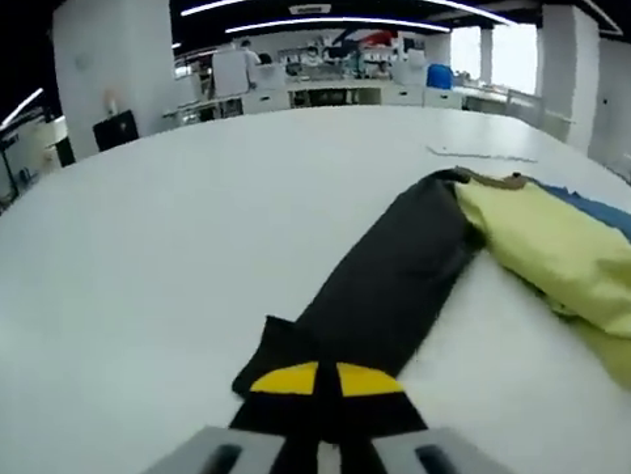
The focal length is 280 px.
The scene depth at the garment at column 547, row 249 is 178 mm.
The straight-line distance between the garment at column 547, row 249 and the black sleeve at column 384, row 295 is 157 mm.
The spot at column 457, row 283 lies at roughly 202 mm from the camera.
